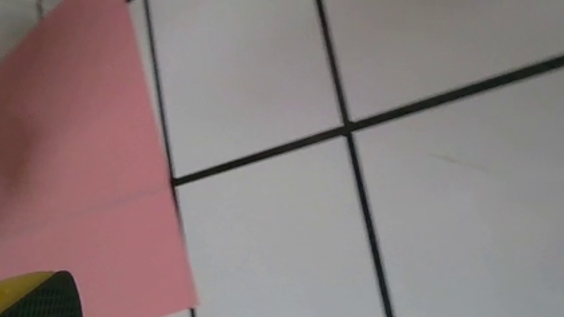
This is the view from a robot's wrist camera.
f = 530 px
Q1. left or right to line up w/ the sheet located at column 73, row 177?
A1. My answer: left.

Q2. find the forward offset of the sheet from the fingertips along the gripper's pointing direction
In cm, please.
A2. Still 17.8 centimetres.

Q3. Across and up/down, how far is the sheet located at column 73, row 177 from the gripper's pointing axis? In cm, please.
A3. It's 14.2 centimetres to the left and 9.9 centimetres down.

